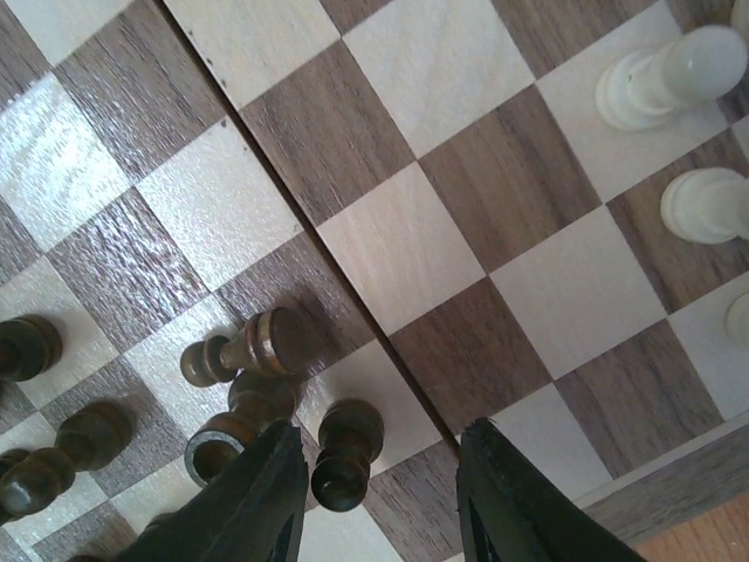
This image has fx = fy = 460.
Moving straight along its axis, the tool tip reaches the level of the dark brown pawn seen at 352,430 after 0.007 m.
